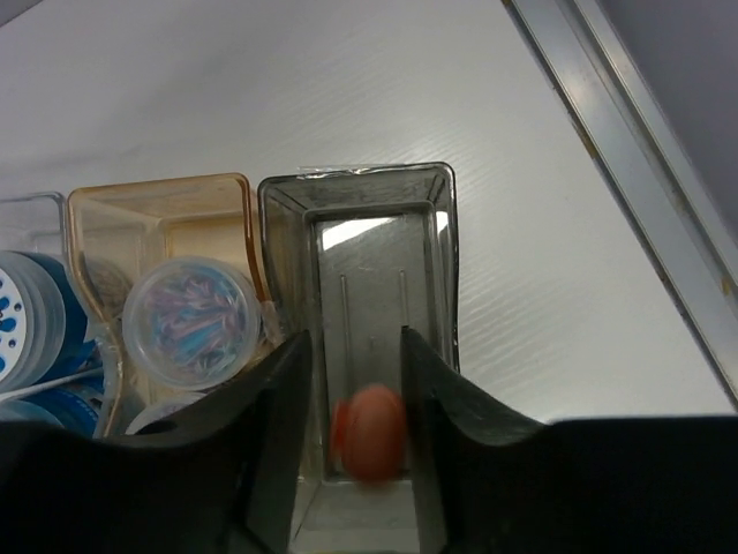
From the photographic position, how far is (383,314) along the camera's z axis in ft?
0.81

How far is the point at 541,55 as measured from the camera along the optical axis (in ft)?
0.83

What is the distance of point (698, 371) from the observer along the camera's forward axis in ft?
0.79

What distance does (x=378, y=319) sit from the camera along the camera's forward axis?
0.25m

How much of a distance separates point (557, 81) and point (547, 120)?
0.078ft

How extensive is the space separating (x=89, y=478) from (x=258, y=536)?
0.05 m

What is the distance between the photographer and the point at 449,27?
0.822ft

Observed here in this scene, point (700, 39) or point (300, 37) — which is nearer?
point (700, 39)

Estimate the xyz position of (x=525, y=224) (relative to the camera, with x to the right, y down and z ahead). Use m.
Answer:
(0.084, -0.030, 0.247)

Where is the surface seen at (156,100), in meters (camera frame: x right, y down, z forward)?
(-0.123, -0.103, 0.258)

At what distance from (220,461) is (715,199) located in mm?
285

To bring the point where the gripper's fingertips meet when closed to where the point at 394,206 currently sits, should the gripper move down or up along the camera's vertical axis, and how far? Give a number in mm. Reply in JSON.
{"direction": "up", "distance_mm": 58}

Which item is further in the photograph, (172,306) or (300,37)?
(300,37)

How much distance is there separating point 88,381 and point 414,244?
0.17 meters

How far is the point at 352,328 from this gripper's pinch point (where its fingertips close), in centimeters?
10.1

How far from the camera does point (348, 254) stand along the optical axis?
248mm

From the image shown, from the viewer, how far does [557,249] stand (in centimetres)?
24.6

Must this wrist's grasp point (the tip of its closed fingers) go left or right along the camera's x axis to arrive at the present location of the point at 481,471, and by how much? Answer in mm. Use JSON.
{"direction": "right", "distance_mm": 17}

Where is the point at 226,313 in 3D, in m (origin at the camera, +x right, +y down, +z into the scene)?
(-0.064, 0.014, 0.200)

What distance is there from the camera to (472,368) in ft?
0.81

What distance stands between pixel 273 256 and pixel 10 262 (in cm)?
11.0

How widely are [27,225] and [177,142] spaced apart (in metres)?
0.10

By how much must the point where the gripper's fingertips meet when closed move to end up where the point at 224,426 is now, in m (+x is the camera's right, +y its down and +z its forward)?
(-0.019, 0.004, -0.076)

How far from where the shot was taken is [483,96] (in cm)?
24.9

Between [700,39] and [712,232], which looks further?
[712,232]
